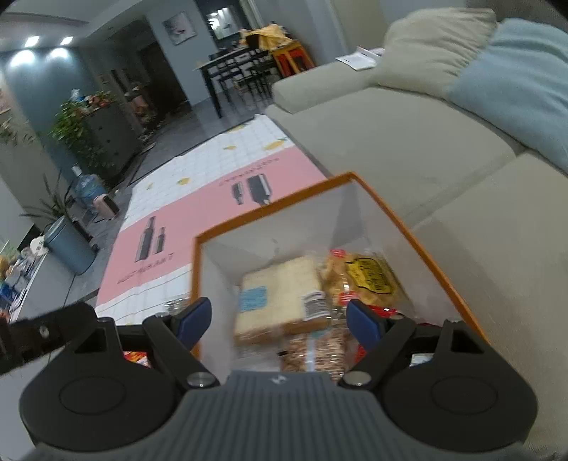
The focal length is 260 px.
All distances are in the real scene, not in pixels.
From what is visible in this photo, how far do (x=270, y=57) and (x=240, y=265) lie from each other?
3.285 metres

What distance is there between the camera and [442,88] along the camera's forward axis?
0.550 metres

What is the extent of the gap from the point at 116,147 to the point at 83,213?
3.495ft

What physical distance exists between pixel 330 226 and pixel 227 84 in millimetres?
4549

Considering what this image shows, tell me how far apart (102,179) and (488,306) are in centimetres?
328.2

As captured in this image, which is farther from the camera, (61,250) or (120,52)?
(120,52)

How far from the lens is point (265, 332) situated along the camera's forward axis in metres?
0.258

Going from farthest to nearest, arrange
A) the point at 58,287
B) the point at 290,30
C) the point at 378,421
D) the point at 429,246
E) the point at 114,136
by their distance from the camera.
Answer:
the point at 114,136 → the point at 290,30 → the point at 58,287 → the point at 429,246 → the point at 378,421

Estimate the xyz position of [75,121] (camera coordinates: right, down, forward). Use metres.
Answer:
(-2.194, -1.253, 1.985)

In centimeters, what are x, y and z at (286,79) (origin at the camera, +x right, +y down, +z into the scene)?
(2.2, -69.7, 101.2)

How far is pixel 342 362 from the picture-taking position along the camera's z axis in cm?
22.7

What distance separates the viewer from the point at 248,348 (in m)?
0.260

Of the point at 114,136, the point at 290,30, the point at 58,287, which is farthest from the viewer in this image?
the point at 114,136

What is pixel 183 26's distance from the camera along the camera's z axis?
333.1 cm

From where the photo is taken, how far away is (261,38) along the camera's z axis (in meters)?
2.290

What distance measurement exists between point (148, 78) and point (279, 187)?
5.725 metres

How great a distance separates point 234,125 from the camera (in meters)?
2.532

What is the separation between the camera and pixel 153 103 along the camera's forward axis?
14.876ft

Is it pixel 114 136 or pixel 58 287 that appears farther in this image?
pixel 114 136

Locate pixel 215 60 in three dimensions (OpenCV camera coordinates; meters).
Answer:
(-0.781, -2.125, 2.564)

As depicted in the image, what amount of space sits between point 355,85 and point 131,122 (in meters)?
4.243

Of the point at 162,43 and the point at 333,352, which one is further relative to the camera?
the point at 162,43

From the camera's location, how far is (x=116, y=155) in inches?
103.45
